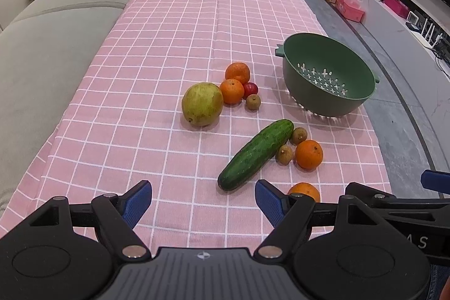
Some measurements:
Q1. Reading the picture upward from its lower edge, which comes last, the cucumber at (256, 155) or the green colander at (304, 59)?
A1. The green colander

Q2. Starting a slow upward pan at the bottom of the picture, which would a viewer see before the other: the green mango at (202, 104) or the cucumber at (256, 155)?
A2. The cucumber

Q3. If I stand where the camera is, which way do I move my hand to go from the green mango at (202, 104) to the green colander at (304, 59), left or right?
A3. Right

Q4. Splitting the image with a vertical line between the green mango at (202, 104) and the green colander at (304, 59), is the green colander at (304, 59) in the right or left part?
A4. Right

